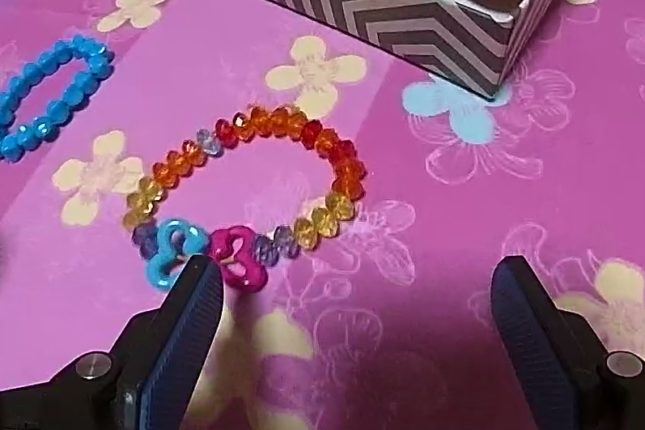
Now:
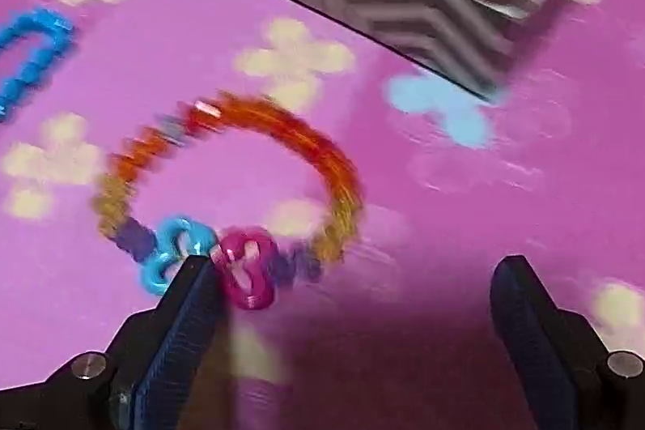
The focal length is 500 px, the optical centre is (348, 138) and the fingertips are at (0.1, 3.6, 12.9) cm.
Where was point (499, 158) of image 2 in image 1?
[502, 151]
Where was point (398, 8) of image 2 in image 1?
[406, 21]
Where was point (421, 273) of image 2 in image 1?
[431, 258]
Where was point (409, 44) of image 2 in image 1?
[418, 53]
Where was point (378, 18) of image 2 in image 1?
[388, 31]
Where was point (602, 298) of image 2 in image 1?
[602, 276]
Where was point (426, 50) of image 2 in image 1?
[434, 58]
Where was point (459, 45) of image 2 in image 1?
[463, 52]
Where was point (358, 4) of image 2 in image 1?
[369, 19]
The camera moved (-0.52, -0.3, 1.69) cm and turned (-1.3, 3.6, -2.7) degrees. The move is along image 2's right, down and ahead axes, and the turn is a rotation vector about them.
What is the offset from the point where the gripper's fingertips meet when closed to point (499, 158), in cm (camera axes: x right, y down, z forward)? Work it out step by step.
In image 1: (502, 151)
Lens distortion: small
Without the rotation = (502, 151) rotated by (1.3, -3.6, 2.7) degrees = (468, 146)
Parallax in x = 468 - 499 = -31 px
Pixels from centre = 468 - 348 = 120 px
Depth = (focal length × move right - pixels from centre × move ahead) / parallax = (500 × (-0.52) - 120 × 1.69) / (-31) = (-260 - 202.8) / (-31) = -462.8 / (-31) = 14.9 cm
Right of the camera = (x - centre x) × depth / focal length = (499 - 348) × 14.9 / 500 = 4.5 cm
Down from the camera = (y - centre y) × depth / focal length = (158 - 138) × 14.9 / 500 = 0.6 cm
From the fingertips = (right, down, depth) - fingertips = (4.5, 0.6, 14.9) - (0.1, 3.6, 12.9) = (4.4, -3.0, 2.0) cm
Would the fingertips close on that exact spot? no
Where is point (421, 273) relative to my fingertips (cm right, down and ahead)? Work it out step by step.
In image 1: (431, 258)
Lens distortion: small
Without the rotation = (431, 258) rotated by (1.3, -3.6, 2.7) degrees = (393, 248)
Parallax in x = 393 - 421 = -28 px
Pixels from centre = 393 - 348 = 45 px
Depth = (focal length × move right - pixels from centre × move ahead) / parallax = (500 × (-0.52) - 45 × 1.69) / (-28) = (-260 - 76.05) / (-28) = -336.05 / (-28) = 12.0 cm
Right of the camera = (x - centre x) × depth / focal length = (421 - 348) × 12.0 / 500 = 1.8 cm
Down from the camera = (y - centre y) × depth / focal length = (273 - 138) × 12.0 / 500 = 3.2 cm
From the fingertips = (right, down, depth) - fingertips = (1.8, 3.2, 12.0) - (0.1, 3.6, 12.9) = (1.7, -0.4, -0.9) cm
Would the fingertips close on that exact spot? yes
